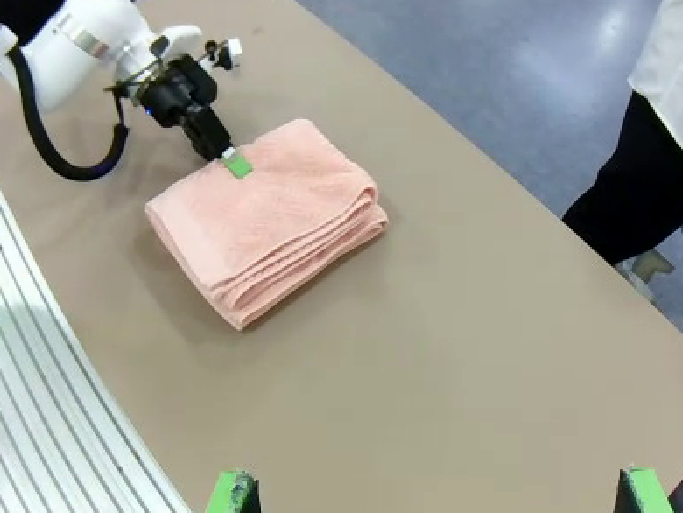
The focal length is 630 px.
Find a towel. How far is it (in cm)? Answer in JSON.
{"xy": [272, 212], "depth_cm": 73.8}
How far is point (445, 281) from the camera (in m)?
0.779
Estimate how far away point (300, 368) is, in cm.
70.9
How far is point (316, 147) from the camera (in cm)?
78.1
